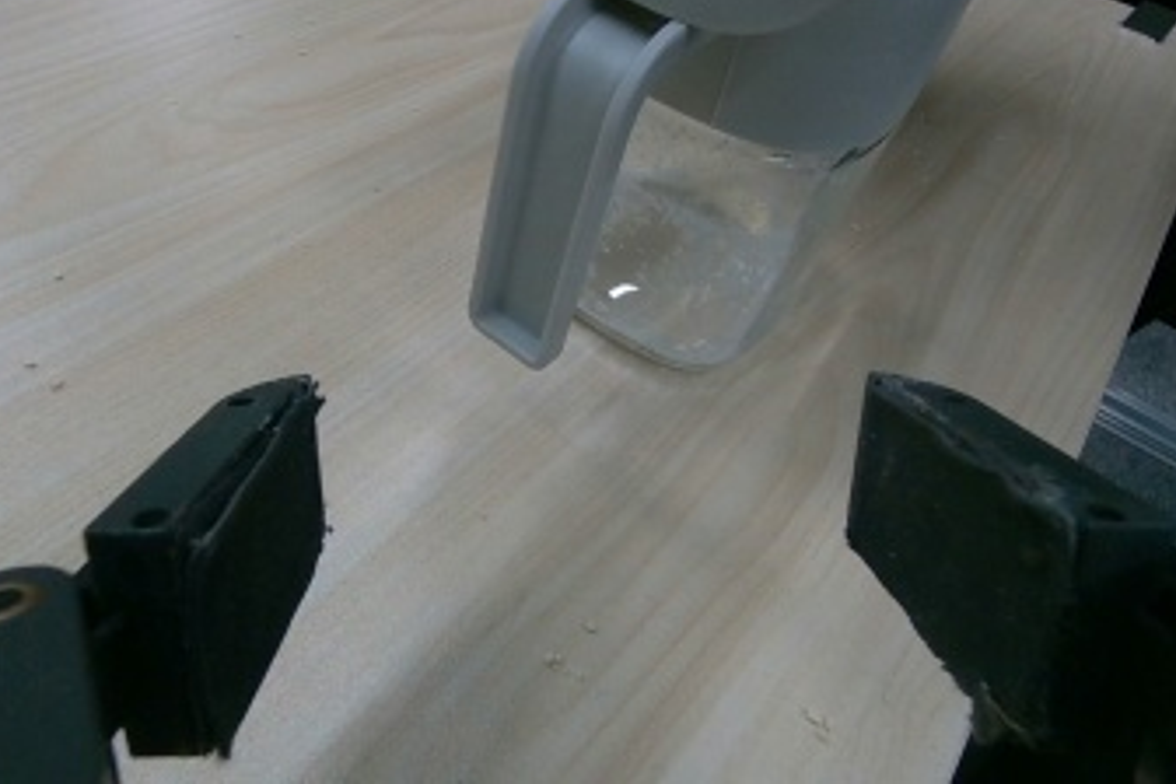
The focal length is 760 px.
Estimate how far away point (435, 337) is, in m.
0.195
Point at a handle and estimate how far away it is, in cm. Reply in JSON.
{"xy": [596, 50], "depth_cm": 12.5}
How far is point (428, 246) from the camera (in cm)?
21.6
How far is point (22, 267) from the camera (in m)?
0.190
